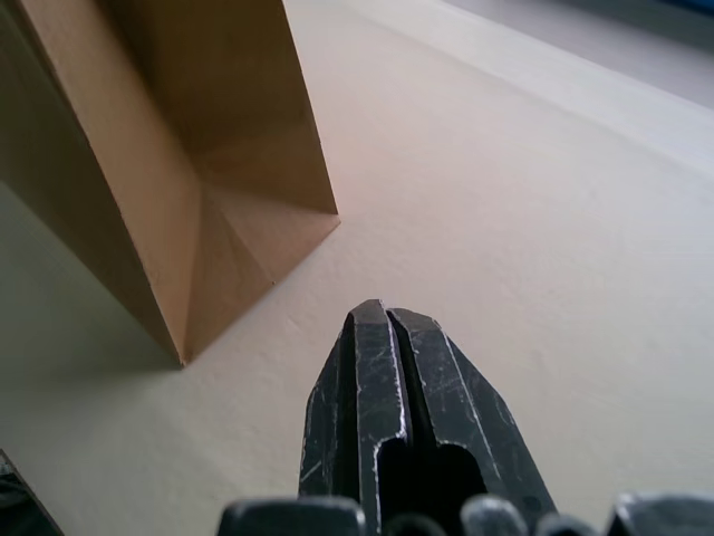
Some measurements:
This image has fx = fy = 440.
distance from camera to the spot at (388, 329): 7.7 centimetres
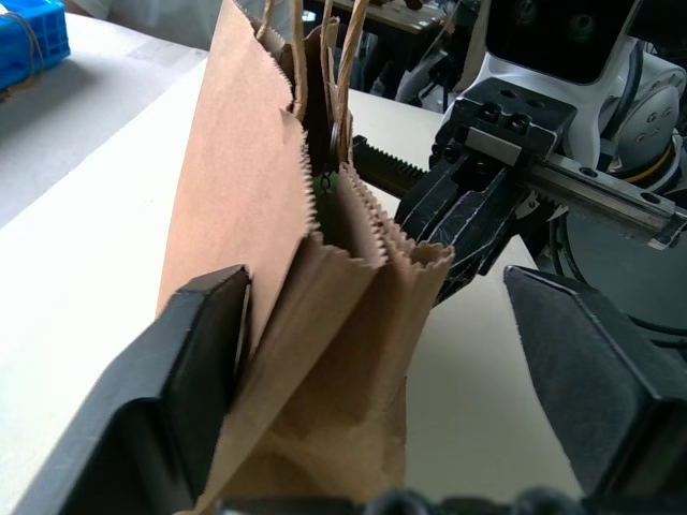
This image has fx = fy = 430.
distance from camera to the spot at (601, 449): 6.7 centimetres
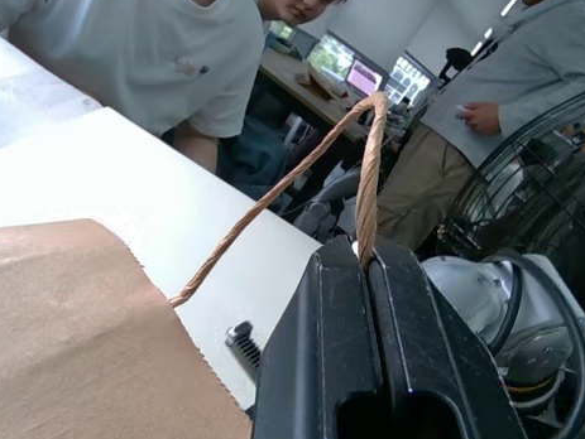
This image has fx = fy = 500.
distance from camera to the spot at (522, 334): 30.9 centimetres
